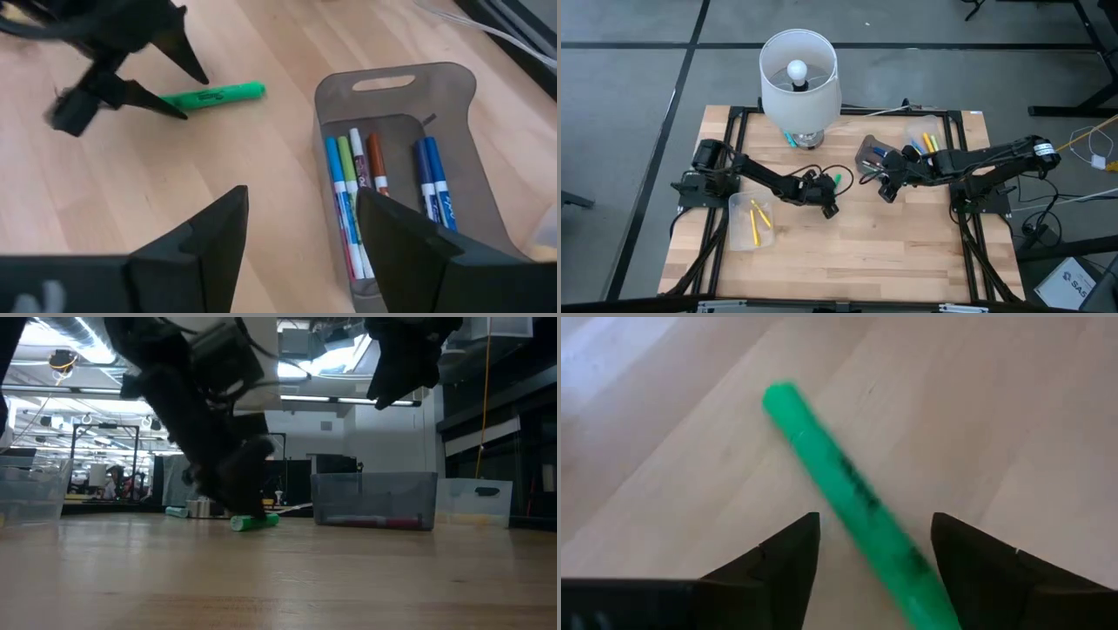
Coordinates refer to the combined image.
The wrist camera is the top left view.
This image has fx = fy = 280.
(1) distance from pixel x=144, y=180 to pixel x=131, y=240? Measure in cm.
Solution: 5.9 cm
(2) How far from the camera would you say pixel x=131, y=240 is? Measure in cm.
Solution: 27.2 cm
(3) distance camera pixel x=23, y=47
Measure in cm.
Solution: 33.4 cm
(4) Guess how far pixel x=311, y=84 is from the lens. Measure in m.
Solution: 0.324 m
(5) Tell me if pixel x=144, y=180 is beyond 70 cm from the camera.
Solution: no
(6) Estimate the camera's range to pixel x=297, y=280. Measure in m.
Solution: 0.263 m
